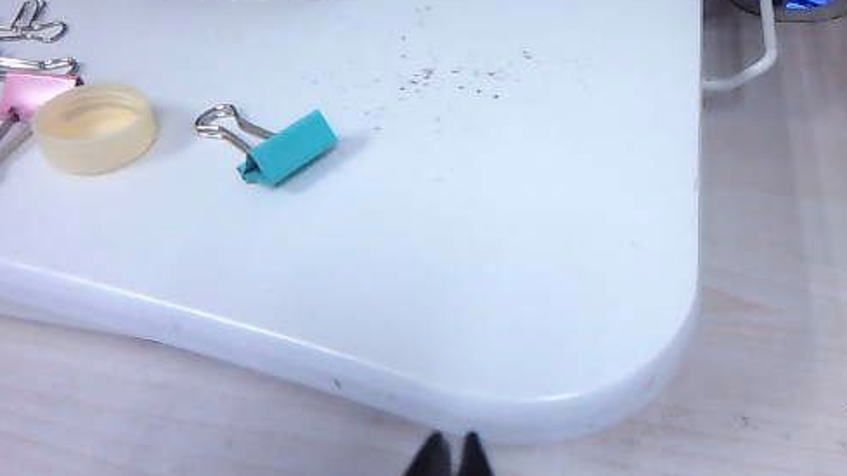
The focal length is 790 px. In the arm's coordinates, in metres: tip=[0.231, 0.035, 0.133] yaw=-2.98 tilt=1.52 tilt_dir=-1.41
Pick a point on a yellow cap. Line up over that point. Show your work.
Yellow cap: pixel (94, 125)
Where the gripper would land: below the picture
Gap right in the picture: about -0.130 m
Gap up in the picture: about 0.146 m
Picture right, in the arm's axes = (cos(yaw), sin(yaw)) = (cos(-2.98), sin(-2.98)) = (-0.987, -0.161)
Picture up, in the arm's axes = (-sin(yaw), cos(yaw)) = (0.161, -0.987)
Move = gap right * picture right + gap up * picture up = -0.130 * (-0.987, -0.161) + 0.146 * (0.161, -0.987) = (0.152, -0.123) m
Target = tip + move = (0.231, 0.035) + (0.152, -0.123) = (0.383, -0.088) m
Length of the move = sqrt(0.152^2 + (-0.123)^2) = 0.196 m
Lined up to begin with (within 0.02 m)? 0.196 >= 0.02, so no
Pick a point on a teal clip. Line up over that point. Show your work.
Teal clip: pixel (286, 147)
Where the gripper would land: below the picture
Gap right in the picture: about -0.065 m
Gap up in the picture: about 0.129 m
Picture right, in the arm's axes = (cos(yaw), sin(yaw)) = (cos(-2.98), sin(-2.98)) = (-0.987, -0.161)
Picture up, in the arm's axes = (-sin(yaw), cos(yaw)) = (0.161, -0.987)
Move = gap right * picture right + gap up * picture up = -0.065 * (-0.987, -0.161) + 0.129 * (0.161, -0.987) = (0.085, -0.117) m
Target = tip + move = (0.231, 0.035) + (0.085, -0.117) = (0.316, -0.082) m
Length of the move = sqrt(0.085^2 + (-0.117)^2) = 0.145 m
Lined up to begin with (within 0.02 m)? 0.145 >= 0.02, so no
